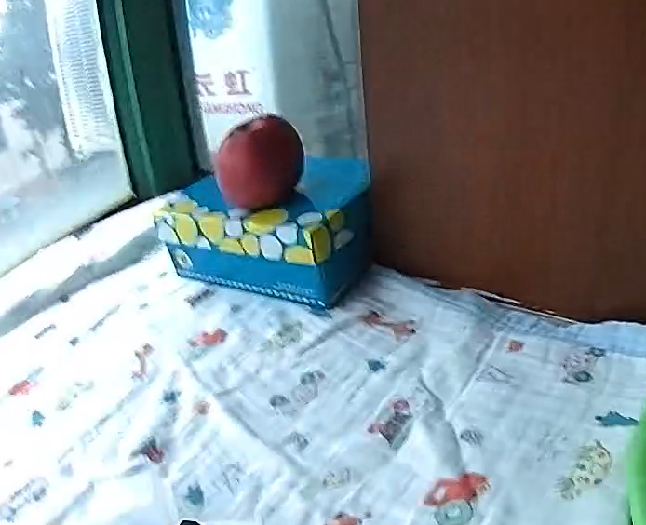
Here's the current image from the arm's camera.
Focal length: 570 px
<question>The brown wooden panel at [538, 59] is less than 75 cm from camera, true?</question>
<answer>Yes.</answer>
